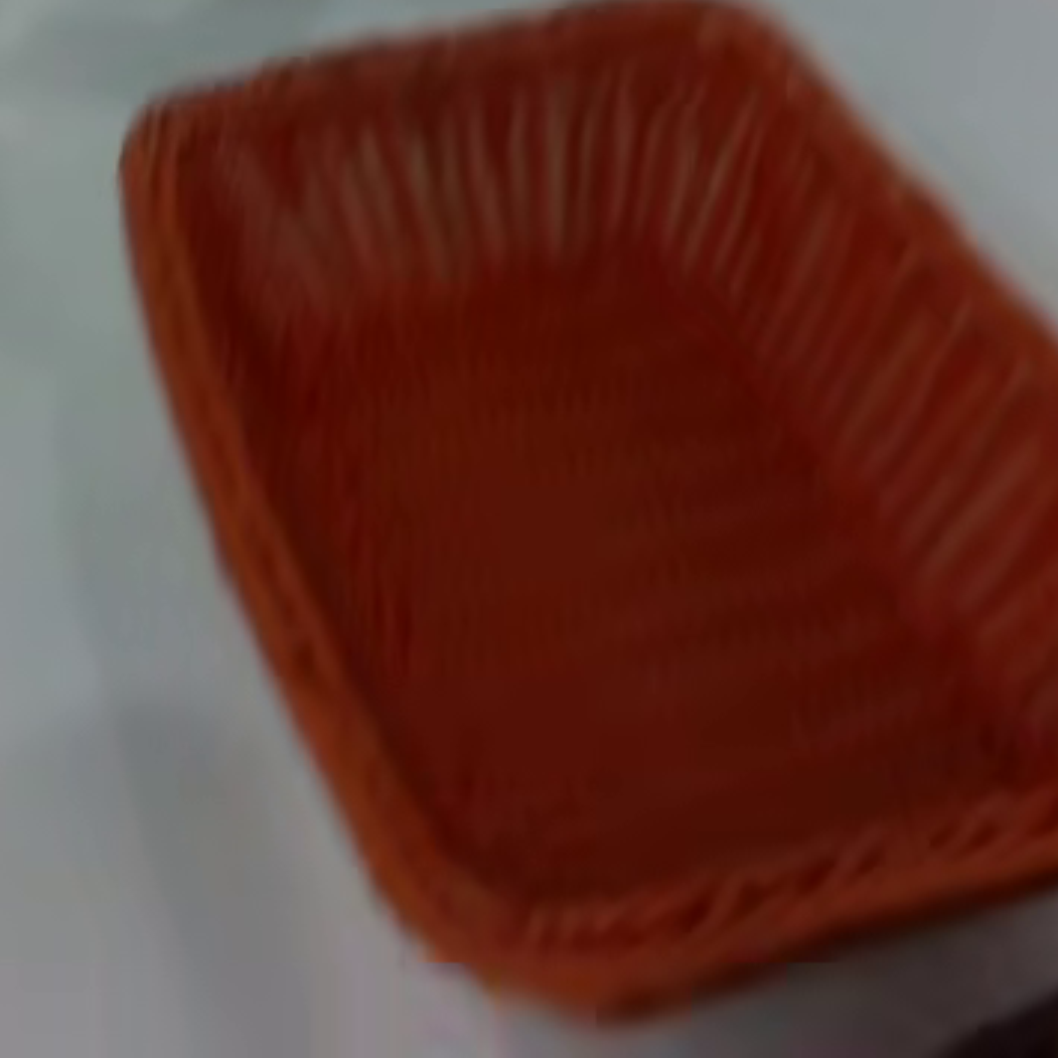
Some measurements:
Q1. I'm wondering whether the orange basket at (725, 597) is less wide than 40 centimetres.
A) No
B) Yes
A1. B

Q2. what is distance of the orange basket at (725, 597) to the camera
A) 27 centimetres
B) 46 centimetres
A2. B

